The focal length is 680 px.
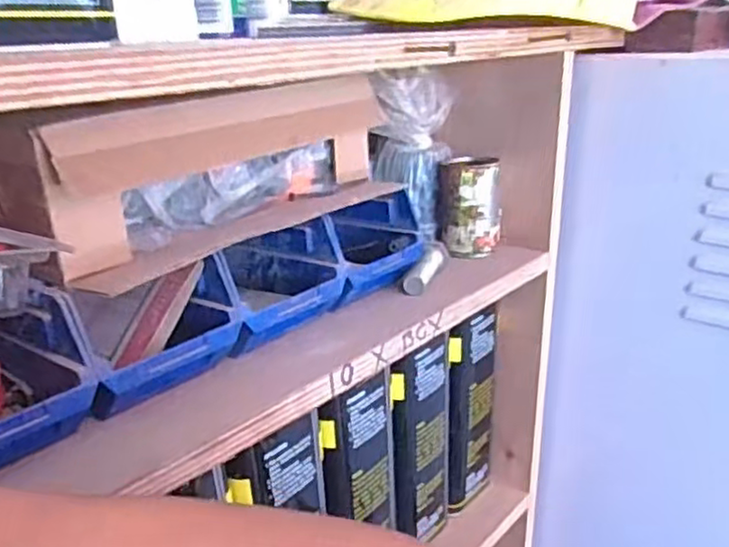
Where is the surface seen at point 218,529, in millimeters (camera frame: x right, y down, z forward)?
(-51, 90, 230)

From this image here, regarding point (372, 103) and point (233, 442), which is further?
point (372, 103)

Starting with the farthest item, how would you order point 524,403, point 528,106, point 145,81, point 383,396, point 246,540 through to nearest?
point 524,403 > point 528,106 > point 383,396 > point 145,81 > point 246,540

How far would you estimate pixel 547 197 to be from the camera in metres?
0.643

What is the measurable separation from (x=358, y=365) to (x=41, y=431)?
0.199m

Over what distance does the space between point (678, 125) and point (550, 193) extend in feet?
0.382

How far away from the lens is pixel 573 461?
74.7 cm

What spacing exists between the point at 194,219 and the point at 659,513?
0.570 m

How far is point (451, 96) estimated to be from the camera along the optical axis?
2.149 ft

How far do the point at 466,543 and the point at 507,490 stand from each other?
9.1cm

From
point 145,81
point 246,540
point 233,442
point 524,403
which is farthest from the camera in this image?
point 524,403

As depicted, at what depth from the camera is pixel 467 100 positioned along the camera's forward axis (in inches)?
25.79

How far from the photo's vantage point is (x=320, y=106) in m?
0.511

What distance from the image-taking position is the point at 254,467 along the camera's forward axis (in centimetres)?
45.4

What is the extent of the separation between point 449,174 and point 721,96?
229 millimetres

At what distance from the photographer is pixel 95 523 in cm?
23.0

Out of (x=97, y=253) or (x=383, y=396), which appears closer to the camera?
(x=97, y=253)

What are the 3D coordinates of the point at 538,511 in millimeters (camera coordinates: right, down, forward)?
(206, 284, 786)

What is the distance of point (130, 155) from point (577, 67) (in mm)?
418

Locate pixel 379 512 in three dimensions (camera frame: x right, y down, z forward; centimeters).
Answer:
(1.3, 21.2, 58.3)

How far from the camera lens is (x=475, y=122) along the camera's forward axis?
660mm

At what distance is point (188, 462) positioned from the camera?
13.85 inches

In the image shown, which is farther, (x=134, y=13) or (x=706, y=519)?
(x=706, y=519)
